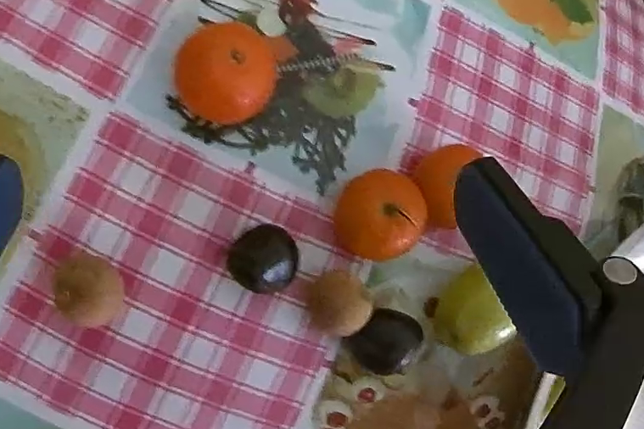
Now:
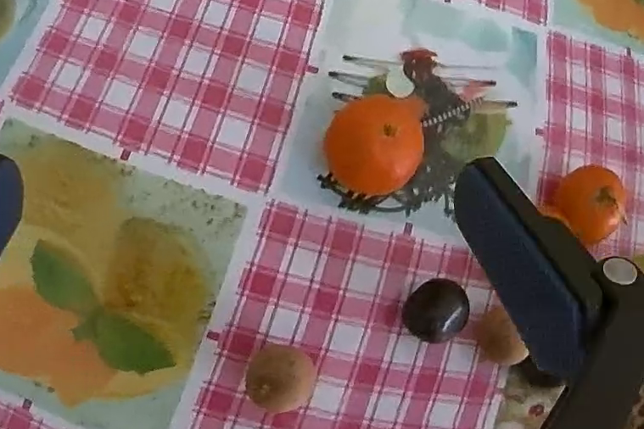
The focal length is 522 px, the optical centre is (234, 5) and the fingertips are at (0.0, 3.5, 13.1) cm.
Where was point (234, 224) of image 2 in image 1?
[75, 126]
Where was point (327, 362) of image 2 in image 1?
[143, 288]
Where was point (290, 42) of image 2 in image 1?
out of view
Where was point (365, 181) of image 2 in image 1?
[208, 106]
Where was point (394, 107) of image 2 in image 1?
[250, 37]
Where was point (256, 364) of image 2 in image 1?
[65, 270]
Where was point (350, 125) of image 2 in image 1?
[200, 46]
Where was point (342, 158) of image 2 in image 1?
[189, 79]
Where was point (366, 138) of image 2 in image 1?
[213, 60]
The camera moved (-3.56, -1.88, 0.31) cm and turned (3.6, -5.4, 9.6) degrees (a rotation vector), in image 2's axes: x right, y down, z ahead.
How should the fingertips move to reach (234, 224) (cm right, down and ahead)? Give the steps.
Same point in image 1: (75, 126)
Lens distortion: too large to triangulate
Depth by eye ≈ 19.8 cm
Right of the camera ≈ 0.0 cm
Down from the camera ≈ 8.9 cm
Offset = (right, down, depth) - fingertips = (0.0, 8.9, 19.8) - (0.0, 3.5, 13.1) = (0.0, 5.4, 6.7) cm
If I closed now, would that point be between the fingertips? no
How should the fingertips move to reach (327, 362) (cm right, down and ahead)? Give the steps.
Same point in image 1: (143, 288)
Lens distortion: too large to triangulate
Depth by eye ≈ 16.8 cm
Right of the camera ≈ 3.7 cm
Down from the camera ≈ 14.1 cm
Offset = (right, down, depth) - fingertips = (3.7, 14.1, 16.8) - (0.0, 3.5, 13.1) = (3.7, 10.6, 3.7) cm
If I closed now, would that point be between the fingertips? no
